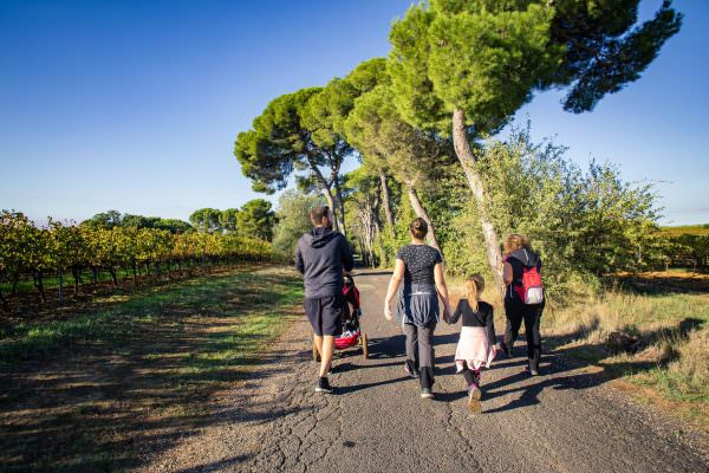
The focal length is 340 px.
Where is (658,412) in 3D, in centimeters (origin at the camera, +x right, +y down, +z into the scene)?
(304, 175, 344)

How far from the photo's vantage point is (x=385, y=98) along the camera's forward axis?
1403 cm

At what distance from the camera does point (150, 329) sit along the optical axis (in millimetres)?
7223

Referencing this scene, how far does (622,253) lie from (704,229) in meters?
41.9

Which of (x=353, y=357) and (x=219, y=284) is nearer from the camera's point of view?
(x=353, y=357)

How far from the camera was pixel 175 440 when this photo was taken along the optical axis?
319 centimetres

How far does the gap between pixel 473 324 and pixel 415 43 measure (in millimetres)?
9491

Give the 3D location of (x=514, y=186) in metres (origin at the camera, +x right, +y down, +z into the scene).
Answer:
(4.06, -1.27, 8.74)

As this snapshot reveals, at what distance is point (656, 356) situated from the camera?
4.75 meters

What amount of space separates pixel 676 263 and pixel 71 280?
40635mm

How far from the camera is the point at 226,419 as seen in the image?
3.58m

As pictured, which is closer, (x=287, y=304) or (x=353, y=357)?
(x=353, y=357)

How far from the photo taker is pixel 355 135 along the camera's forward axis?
18578mm

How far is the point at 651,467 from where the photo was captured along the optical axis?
2623 millimetres

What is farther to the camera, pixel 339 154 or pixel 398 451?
pixel 339 154

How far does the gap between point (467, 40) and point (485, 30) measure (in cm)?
41

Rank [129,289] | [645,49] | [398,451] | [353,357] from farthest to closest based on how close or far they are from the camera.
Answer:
[129,289] > [645,49] > [353,357] > [398,451]

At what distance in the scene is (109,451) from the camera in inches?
118

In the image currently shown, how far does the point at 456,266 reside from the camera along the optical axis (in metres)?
16.6

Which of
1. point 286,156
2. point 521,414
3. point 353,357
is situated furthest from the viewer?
point 286,156

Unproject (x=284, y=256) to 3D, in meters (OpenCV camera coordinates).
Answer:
(-6.94, 1.92, 34.00)

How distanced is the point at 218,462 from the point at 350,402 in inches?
59.6

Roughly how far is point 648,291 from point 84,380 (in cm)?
1392
